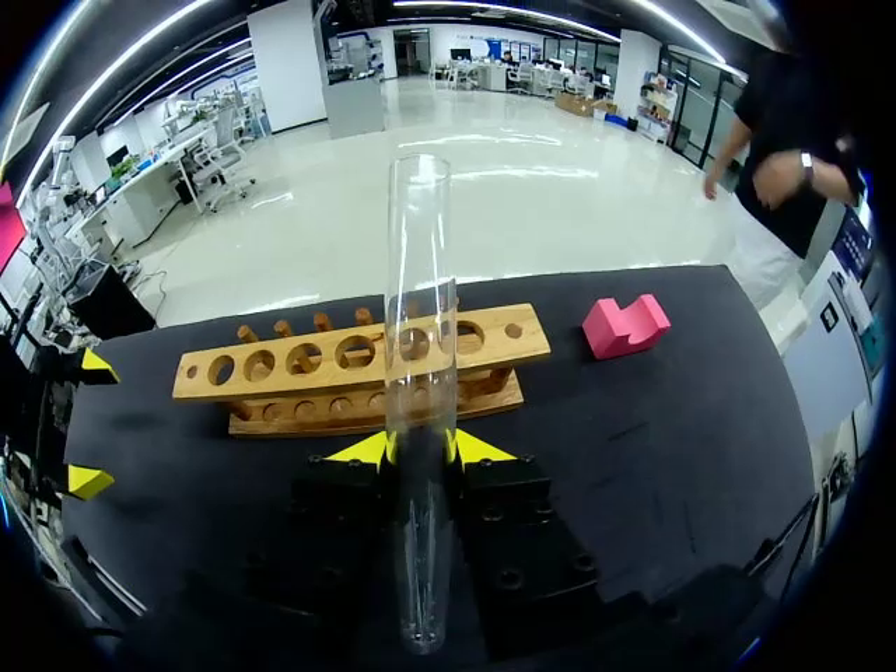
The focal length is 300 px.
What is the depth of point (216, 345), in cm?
25.3
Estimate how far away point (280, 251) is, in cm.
163.3
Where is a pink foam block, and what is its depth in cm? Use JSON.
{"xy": [618, 332], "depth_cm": 21.2}
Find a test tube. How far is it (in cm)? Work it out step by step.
Location: (422, 311)
Opposite edges: (387, 405), (456, 404)
Size in pixels = sqrt((456 - 387)^2 + (405 - 404)^2) = 69 px
Actual size: about 2.3 cm
Depth = focal length * actual size / size in pixels = 300 * 2.3 / 69 = 10.0 cm
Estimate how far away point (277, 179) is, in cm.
233.0
